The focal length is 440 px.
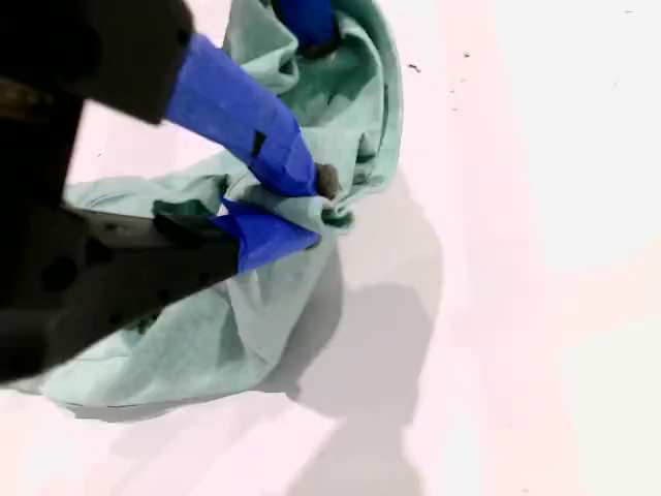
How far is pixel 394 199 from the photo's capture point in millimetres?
183

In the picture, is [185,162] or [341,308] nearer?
[341,308]

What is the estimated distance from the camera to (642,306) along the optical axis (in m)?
0.13

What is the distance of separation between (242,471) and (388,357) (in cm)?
7.0

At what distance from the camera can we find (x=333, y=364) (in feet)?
0.54

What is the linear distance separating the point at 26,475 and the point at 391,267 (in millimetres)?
195

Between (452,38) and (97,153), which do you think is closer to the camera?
(452,38)

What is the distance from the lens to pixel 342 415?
0.15 meters

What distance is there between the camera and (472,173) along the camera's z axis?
17.4 centimetres

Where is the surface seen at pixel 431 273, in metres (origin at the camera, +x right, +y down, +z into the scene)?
(0.029, 0.014, 0.163)

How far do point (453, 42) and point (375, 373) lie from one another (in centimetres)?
16.2

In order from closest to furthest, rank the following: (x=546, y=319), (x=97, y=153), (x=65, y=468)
(x=546, y=319) < (x=65, y=468) < (x=97, y=153)

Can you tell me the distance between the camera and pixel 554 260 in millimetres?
147

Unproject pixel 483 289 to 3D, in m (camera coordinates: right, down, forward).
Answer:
(0.045, 0.019, 0.153)

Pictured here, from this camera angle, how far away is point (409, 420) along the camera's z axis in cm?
14.6

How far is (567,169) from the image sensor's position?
159mm

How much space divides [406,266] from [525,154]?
6.4cm

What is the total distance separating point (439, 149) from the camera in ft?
0.60

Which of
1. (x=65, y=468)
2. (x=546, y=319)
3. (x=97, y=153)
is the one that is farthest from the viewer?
(x=97, y=153)

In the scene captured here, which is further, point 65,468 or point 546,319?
point 65,468

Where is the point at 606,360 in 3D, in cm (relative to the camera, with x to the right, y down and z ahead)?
(7.3, 3.8, 13.1)

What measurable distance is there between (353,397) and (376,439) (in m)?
0.02
